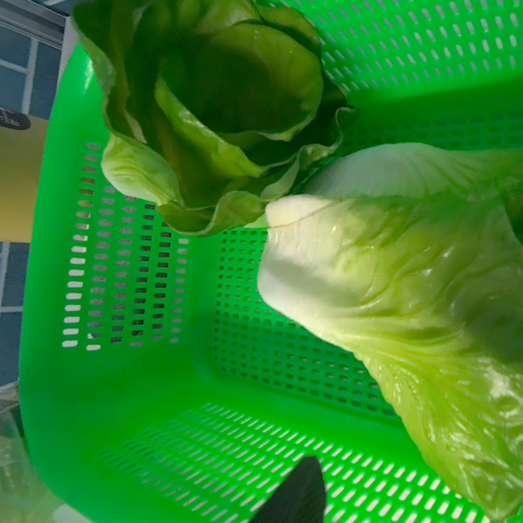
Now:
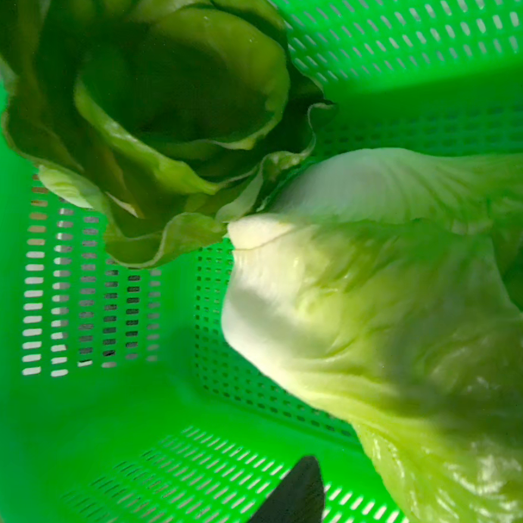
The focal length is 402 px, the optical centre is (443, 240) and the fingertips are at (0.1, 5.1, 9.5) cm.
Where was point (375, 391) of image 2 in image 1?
[402, 327]
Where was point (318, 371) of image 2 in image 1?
[353, 316]
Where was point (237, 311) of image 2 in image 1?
[276, 277]
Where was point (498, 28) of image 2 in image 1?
[499, 48]
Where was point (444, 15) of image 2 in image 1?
[455, 36]
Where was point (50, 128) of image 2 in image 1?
[131, 115]
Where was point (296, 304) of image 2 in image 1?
[333, 264]
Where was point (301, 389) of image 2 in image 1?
[337, 333]
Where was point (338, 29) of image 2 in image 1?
[364, 46]
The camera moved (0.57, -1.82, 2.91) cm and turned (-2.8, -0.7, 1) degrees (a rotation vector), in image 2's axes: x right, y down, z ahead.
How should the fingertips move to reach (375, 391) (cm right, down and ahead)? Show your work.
Match in image 1: (402, 327)
Lens distortion: small
Corrected for the turn = (402, 327) rotated by (2.8, 0.7, -1) degrees = (409, 307)
Parallax in y = 307 - 391 = -84 px
Pixels from centre = 307 - 240 = 67 px
Depth = (focal length · move down - pixels from centre · move ahead) / parallax = (402 · (-1.82) - 67 · 2.91) / (-84) = (-731.64 - 194.97) / (-84) = -926.61 / (-84) = 11.0 cm
Right of the camera ≈ -1.9 cm
Down from the camera ≈ 3.9 cm
Offset = (right, down, depth) - fingertips = (-1.9, 3.9, 11.0) - (0.1, 5.1, 9.5) = (-2.0, -1.2, 1.5) cm
Between the fingers? no
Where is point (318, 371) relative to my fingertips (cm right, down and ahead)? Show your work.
Match in image 1: (353, 316)
Lens distortion: small
Corrected for the turn = (353, 316) rotated by (2.8, 0.7, -1) degrees = (360, 297)
Parallax in y = 297 - 371 = -74 px
Pixels from centre = 297 - 240 = 57 px
Depth = (focal length · move down - pixels from centre · move ahead) / parallax = (402 · (-1.82) - 57 · 2.91) / (-74) = (-731.64 - 165.87) / (-74) = -897.51 / (-74) = 12.1 cm
Right of the camera ≈ -3.7 cm
Down from the camera ≈ 3.7 cm
Offset = (right, down, depth) - fingertips = (-3.7, 3.7, 12.1) - (0.1, 5.1, 9.5) = (-3.8, -1.4, 2.6) cm
Between the fingers? no
